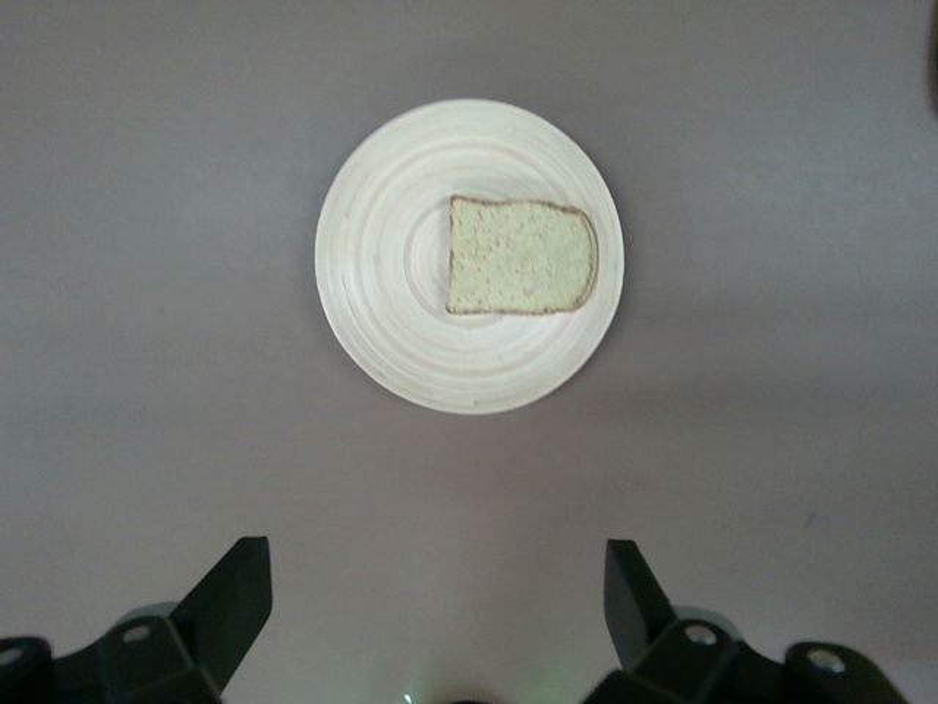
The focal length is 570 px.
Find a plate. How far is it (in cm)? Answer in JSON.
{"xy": [383, 233], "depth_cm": 57.7}
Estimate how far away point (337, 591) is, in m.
0.673
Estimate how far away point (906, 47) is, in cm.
53.0
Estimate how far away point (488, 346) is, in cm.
59.2
